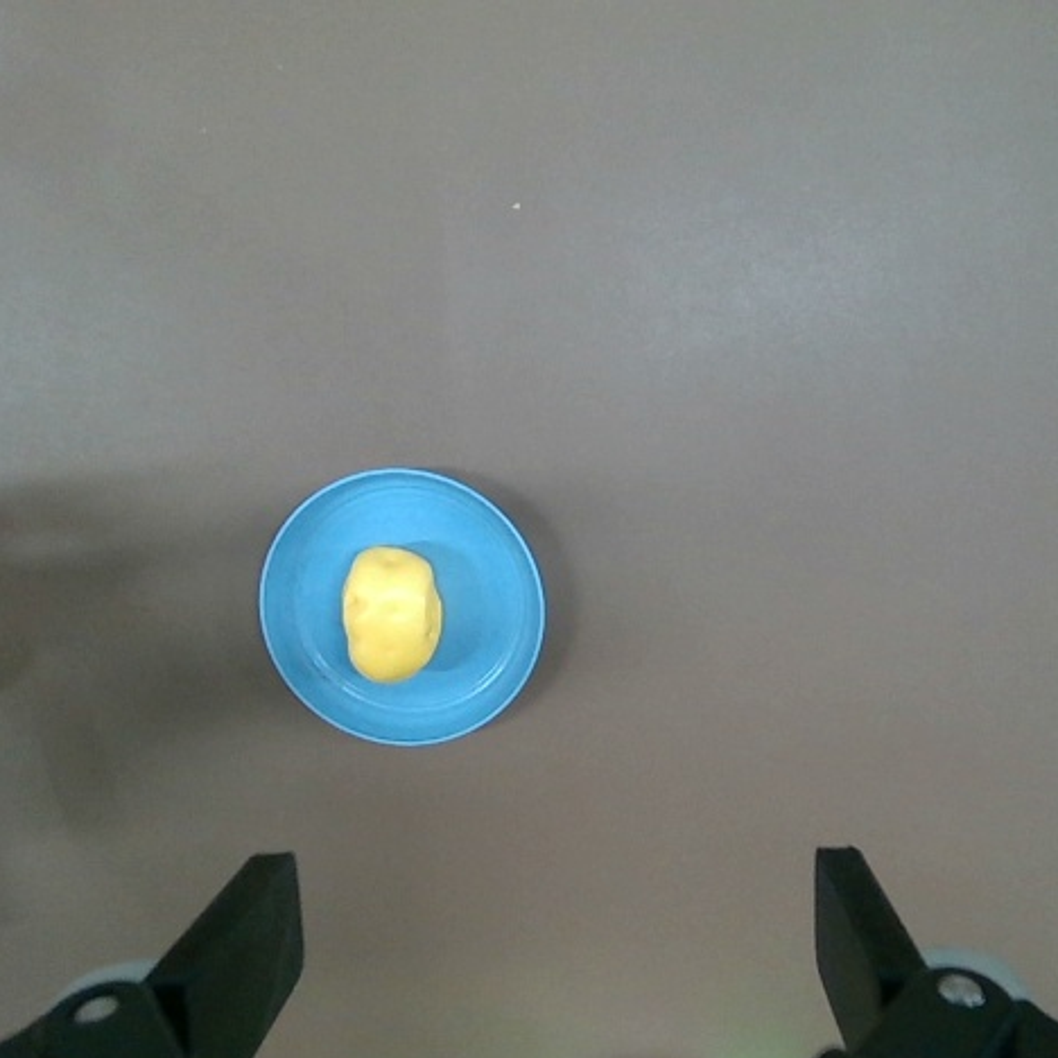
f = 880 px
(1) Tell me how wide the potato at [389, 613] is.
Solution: around 67 mm
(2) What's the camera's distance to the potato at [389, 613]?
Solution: around 576 mm
